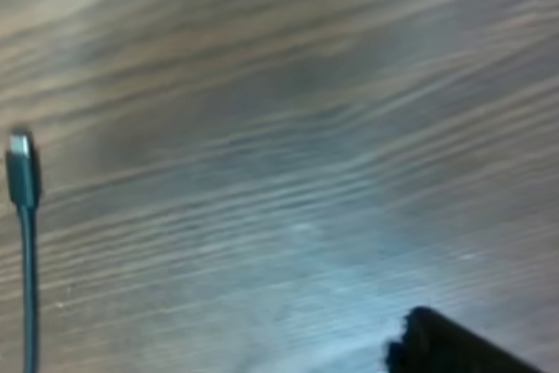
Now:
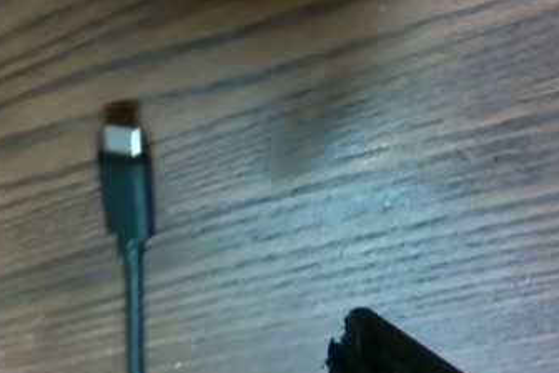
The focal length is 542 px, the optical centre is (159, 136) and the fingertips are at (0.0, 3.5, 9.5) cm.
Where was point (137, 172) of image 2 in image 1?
[25, 163]
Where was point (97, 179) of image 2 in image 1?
[5, 168]
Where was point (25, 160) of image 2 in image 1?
out of view
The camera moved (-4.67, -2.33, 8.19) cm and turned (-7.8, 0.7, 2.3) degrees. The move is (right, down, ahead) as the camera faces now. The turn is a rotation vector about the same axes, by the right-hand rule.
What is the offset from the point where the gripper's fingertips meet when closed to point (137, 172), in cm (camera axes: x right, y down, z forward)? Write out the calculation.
Same point in image 1: (25, 163)
Lens distortion: small
With the camera's turn undone = (25, 163) rotated by (7.8, -0.7, -2.3) degrees = (17, 95)
Disparity in x = 17 − 137 = -120 px
Pixels from centre = 17 − 159 = -142 px
Depth = (focal length × move right − pixels from centre × move ahead) ÷ disparity = (542 × (-4.67) − (-142) × 8.19) ÷ (-120) = (-2531.14 − (-1162.98)) ÷ (-120) = -1368.16 ÷ (-120) = 11.4 cm
Right of the camera = (x − centre x) × depth ÷ focal length = (137 − 159) × 11.4 ÷ 542 = -0.5 cm
Down from the camera = (y − centre y) × depth ÷ focal length = (172 − 136) × 11.4 ÷ 542 = 0.8 cm
Offset = (right, down, depth) − fingertips = (-0.5, 0.8, 11.4) − (0.0, 3.5, 9.5) = (-0.5, -2.7, 1.9) cm
Would closing now pinch that exact spot? no
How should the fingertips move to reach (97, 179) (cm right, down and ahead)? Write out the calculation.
Same point in image 1: (5, 168)
Lens distortion: small
With the camera's turn undone = (5, 168) rotated by (7.8, -0.7, -2.3) degrees = (-2, 100)
Disparity in x = -2 − 97 = -99 px
Pixels from centre = -2 − 159 = -161 px
Depth = (focal length × move right − pixels from centre × move ahead) ÷ disparity = (542 × (-4.67) − (-161) × 8.19) ÷ (-99) = (-2531.14 − (-1318.59)) ÷ (-99) = -1212.55 ÷ (-99) = 12.2 cm
Right of the camera = (x − centre x) × depth ÷ focal length = (97 − 159) × 12.2 ÷ 542 = -1.4 cm
Down from the camera = (y − centre y) × depth ÷ focal length = (179 − 136) × 12.2 ÷ 542 = 1.0 cm
Offset = (right, down, depth) − fingertips = (-1.4, 1.0, 12.2) − (0.0, 3.5, 9.5) = (-1.4, -2.5, 2.7) cm
Would closing now pinch that exact spot? no
